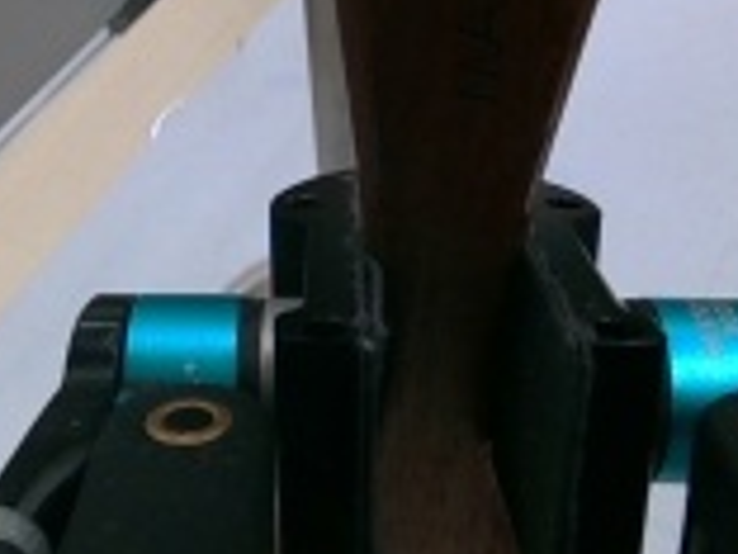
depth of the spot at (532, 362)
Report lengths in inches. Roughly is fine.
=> 4 in
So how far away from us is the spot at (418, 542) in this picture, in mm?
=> 101 mm
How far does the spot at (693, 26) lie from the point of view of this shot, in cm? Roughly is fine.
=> 54 cm
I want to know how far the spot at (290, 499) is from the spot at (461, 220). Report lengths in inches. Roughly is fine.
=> 1 in
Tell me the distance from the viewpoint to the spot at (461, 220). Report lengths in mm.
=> 87 mm
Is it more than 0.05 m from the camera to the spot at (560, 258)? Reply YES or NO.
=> YES
